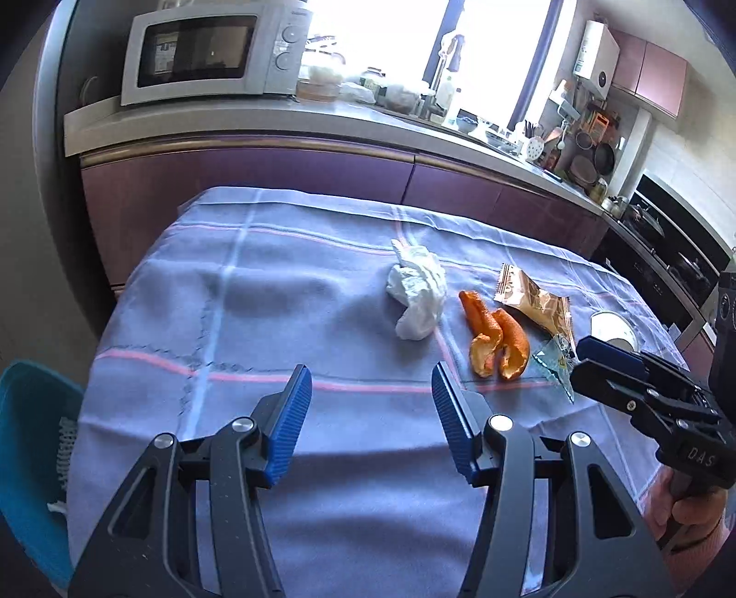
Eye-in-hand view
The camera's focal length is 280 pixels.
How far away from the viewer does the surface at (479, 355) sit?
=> About 19.2 cm.
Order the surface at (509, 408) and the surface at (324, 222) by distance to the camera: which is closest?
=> The surface at (509, 408).
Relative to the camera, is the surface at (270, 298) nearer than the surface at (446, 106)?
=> Yes.
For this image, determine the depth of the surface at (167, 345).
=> About 13.7 cm.
